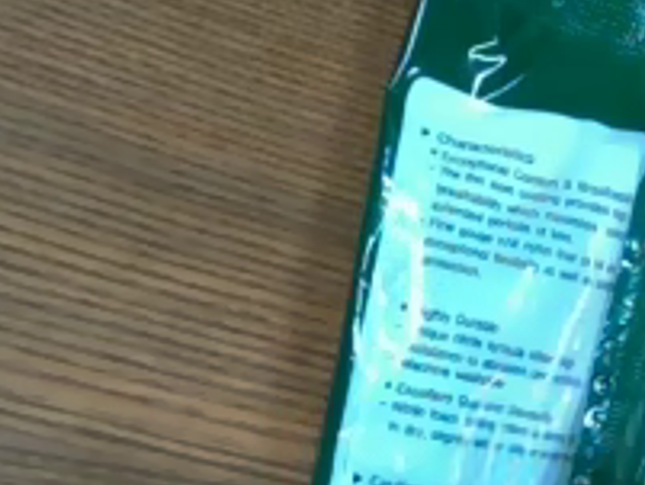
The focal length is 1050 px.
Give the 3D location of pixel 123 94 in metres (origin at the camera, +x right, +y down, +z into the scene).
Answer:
(-0.038, -0.028, 0.200)

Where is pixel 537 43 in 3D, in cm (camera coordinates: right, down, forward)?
(4.3, -4.0, 20.8)

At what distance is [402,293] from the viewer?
197 mm

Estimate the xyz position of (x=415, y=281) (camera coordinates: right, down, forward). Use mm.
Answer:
(18, 7, 197)

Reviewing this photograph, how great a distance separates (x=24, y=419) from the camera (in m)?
0.196

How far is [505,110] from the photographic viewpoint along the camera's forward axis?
20.4 cm

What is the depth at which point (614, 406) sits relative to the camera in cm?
20.9

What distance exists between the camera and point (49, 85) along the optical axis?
7.75 inches

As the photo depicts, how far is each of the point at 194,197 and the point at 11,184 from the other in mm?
34

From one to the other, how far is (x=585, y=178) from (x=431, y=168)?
0.104 ft

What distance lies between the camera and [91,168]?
0.651 ft

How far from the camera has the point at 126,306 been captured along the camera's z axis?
20.0 cm

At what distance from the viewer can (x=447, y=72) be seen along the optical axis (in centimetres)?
20.4

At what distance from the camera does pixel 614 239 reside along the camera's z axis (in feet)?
0.679
